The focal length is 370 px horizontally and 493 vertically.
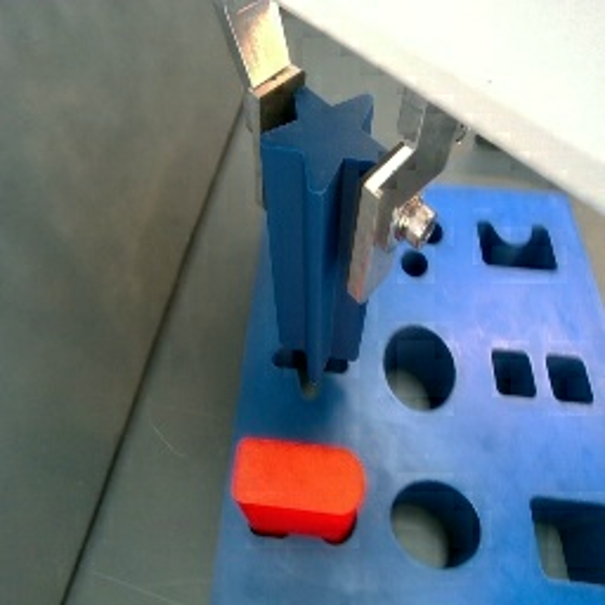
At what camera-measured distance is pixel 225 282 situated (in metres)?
0.31

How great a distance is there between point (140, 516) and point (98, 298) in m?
0.12

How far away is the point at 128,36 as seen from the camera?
30.9 cm

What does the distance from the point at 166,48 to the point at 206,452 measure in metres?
0.27

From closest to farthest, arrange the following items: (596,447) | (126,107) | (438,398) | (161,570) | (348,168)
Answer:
(348,168), (596,447), (161,570), (438,398), (126,107)

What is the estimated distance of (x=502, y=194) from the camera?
0.917ft

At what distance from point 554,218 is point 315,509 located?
0.25 m

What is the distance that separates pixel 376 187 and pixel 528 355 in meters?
0.18

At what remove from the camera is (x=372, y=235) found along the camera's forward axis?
0.11 meters

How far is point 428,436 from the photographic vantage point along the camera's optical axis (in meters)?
0.21

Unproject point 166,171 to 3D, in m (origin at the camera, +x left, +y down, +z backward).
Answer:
(0.111, -0.086, -0.317)

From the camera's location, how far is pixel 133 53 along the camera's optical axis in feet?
1.02

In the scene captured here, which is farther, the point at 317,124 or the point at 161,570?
the point at 161,570

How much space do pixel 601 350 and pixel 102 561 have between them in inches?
12.75

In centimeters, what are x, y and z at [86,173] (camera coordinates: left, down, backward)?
(15.1, -7.1, -26.6)

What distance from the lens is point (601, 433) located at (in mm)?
204

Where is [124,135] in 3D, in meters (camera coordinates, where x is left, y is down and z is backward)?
(0.136, -0.101, -0.292)

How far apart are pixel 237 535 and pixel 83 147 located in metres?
0.23

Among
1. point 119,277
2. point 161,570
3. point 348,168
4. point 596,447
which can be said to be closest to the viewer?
point 348,168

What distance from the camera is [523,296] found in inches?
9.54

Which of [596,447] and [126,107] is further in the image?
[126,107]

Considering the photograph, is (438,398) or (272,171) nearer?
(272,171)

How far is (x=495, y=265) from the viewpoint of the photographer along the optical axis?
0.911ft
